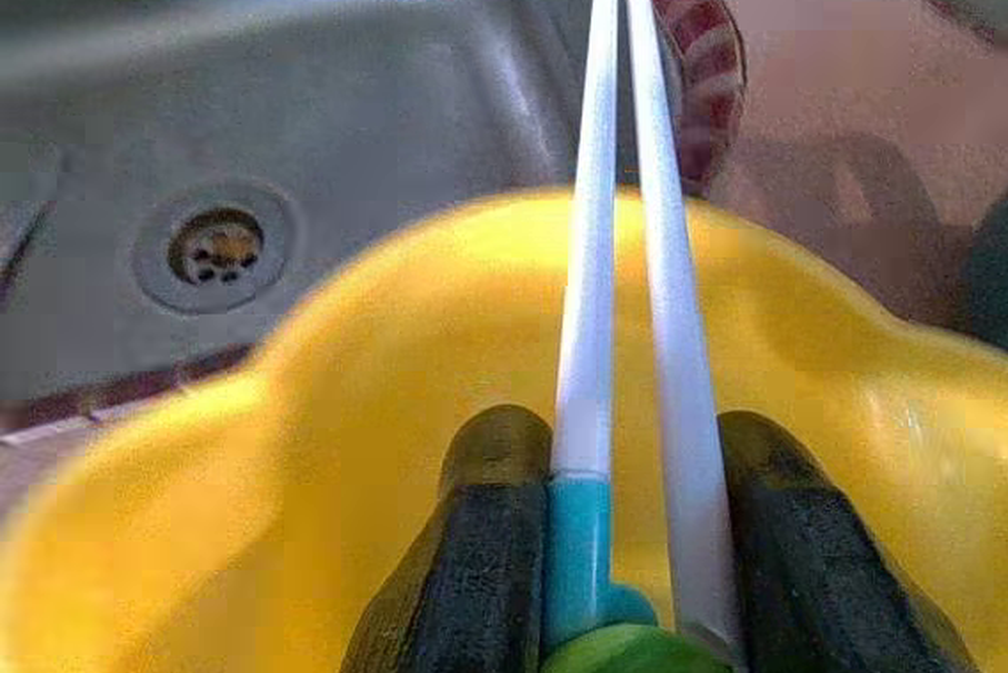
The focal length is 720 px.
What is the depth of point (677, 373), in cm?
8.8
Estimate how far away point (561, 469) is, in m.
0.08
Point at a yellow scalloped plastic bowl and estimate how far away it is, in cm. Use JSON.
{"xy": [190, 576], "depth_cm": 10.0}
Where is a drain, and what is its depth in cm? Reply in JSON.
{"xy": [215, 247], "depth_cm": 38.1}
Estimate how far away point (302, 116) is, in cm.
40.5
